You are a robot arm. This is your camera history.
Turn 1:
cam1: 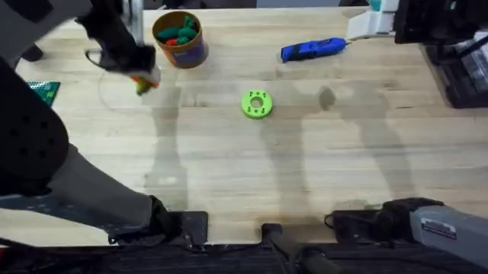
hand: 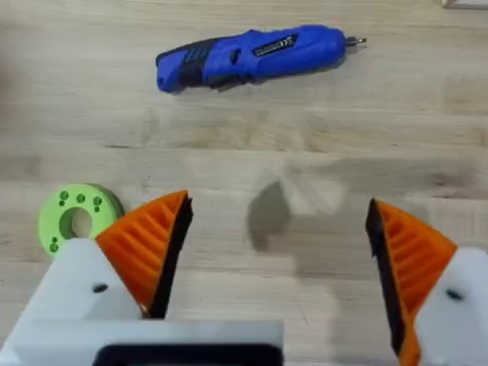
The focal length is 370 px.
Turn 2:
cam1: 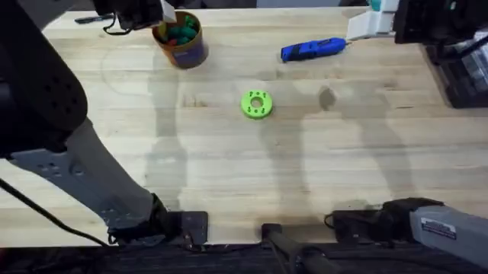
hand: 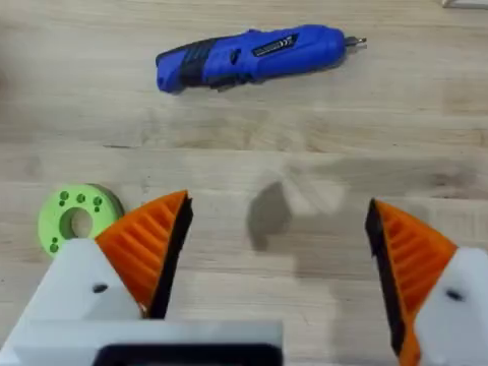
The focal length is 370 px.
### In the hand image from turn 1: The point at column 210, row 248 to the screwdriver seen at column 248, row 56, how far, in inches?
Best guess: 8 in.

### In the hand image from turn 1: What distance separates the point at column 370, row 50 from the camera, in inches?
Maybe 16 in.

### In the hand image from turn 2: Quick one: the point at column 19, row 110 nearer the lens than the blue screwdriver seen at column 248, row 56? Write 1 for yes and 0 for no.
0

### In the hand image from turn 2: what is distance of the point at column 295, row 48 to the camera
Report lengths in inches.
Estimated at 15 in.

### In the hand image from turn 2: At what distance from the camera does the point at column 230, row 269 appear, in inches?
About 16 in.

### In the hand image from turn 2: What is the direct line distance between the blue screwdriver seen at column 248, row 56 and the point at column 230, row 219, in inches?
Roughly 7 in in a straight line.

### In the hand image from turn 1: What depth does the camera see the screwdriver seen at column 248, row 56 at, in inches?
It's 15 in away.

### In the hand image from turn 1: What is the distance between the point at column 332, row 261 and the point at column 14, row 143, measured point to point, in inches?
Best guess: 16 in.

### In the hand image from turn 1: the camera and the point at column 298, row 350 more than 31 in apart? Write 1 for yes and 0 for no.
0

